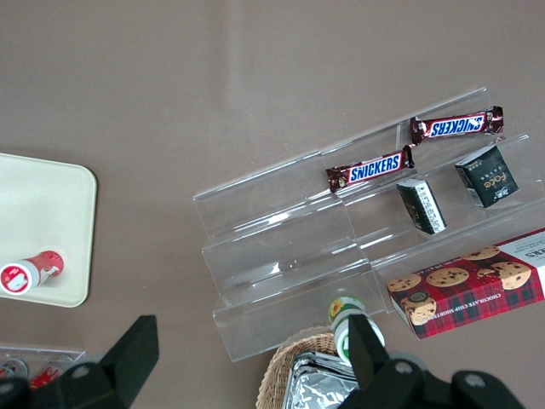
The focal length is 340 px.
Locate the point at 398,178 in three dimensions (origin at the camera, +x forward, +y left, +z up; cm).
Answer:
(54.8, -19.6, 3.8)

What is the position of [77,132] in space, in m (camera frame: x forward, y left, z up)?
(0.573, 0.337, 0.117)

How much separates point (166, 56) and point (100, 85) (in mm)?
120

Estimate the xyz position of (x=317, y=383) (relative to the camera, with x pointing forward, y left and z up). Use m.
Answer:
(0.533, -0.062, -0.284)

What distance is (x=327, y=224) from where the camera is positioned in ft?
1.640

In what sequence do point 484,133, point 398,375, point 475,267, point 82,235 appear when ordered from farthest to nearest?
1. point 82,235
2. point 484,133
3. point 475,267
4. point 398,375

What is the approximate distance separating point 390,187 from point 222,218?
11.45 inches

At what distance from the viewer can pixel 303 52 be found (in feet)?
1.820

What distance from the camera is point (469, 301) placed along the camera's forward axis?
371 millimetres

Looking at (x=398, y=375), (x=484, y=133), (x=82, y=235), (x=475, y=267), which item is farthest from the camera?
(x=82, y=235)

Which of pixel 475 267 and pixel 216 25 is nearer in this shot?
pixel 475 267

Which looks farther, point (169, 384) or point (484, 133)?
point (169, 384)

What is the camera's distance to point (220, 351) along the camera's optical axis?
0.623m

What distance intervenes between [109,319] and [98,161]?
28.2cm

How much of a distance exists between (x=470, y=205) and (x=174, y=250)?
20.25 inches

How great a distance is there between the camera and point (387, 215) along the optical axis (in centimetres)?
58.5

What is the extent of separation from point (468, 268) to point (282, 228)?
28.0 centimetres

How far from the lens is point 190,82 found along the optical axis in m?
0.561

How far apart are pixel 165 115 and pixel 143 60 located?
0.093m

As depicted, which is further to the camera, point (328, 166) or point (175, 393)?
point (175, 393)

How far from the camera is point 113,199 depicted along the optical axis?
1.921 feet

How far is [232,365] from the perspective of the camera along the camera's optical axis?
2.042 feet

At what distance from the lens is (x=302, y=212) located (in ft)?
1.865
